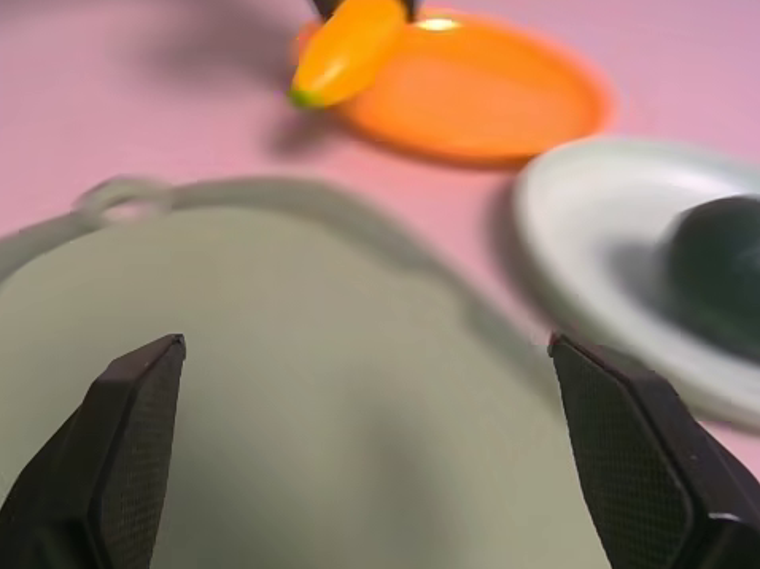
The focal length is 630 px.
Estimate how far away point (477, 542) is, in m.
0.189
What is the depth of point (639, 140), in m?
0.347
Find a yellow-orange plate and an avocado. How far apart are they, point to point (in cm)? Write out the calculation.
Yellow-orange plate: at (474, 92), depth ≈ 39.8 cm
Avocado: at (749, 272), depth ≈ 23.1 cm
Offset in the image plane ≈ 14.1 cm
Depth offset = 39.8 − 23.1 = 16.7 cm
Distance = √(offset in the image plane² + depth offset²) = √(14.1² + 16.7²) = 21.9 cm
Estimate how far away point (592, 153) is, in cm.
33.6
